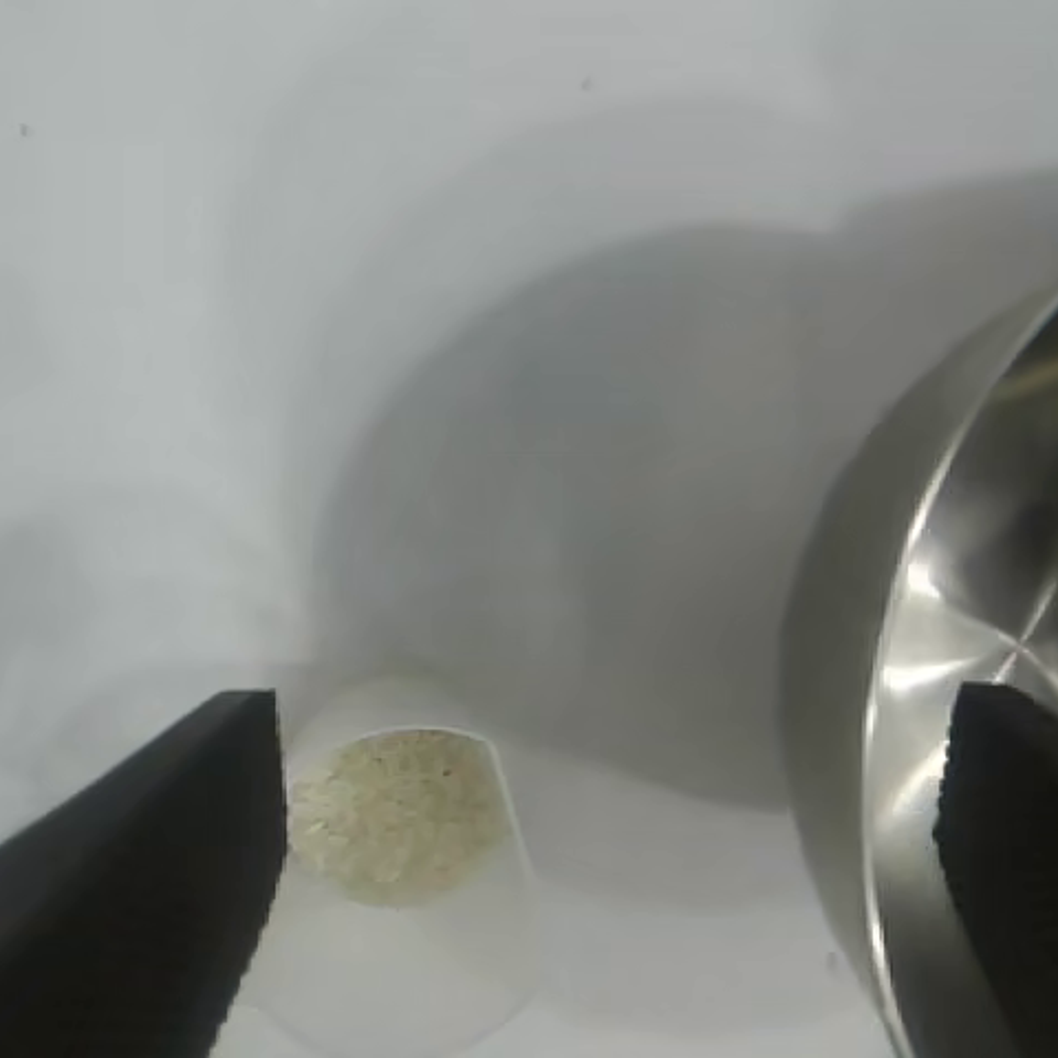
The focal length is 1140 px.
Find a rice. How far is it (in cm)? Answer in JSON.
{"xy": [402, 814], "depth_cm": 30.2}
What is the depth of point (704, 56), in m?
0.325
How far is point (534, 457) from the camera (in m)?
0.320
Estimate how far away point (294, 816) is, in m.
0.300
